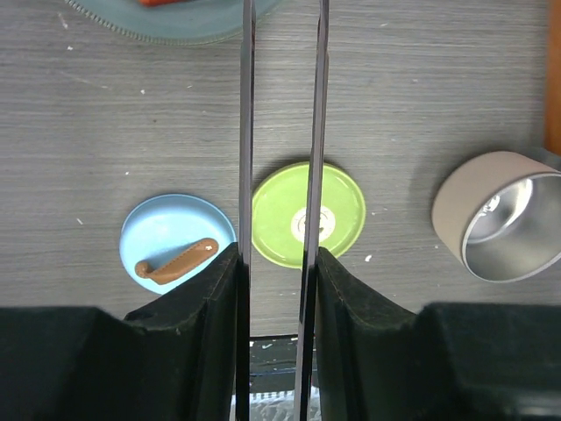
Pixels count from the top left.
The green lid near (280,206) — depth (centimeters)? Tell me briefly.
In camera coordinates, the green lid near (280,206) has a depth of 32.2 centimeters.
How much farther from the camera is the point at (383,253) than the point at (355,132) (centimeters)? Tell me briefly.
The extra depth of the point at (383,253) over the point at (355,132) is 7.2 centimeters.
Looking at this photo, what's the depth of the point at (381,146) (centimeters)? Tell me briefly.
The camera is separated from the point at (381,146) by 31.8 centimeters.
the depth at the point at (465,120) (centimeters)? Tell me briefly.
The point at (465,120) has a depth from the camera of 31.5 centimeters.
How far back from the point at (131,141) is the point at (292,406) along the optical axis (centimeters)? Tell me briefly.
Relative to the point at (131,141), the point at (292,406) is further back by 20.9 centimeters.
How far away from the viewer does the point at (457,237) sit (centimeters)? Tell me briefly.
The distance between the lens and the point at (457,237) is 31.0 centimeters.
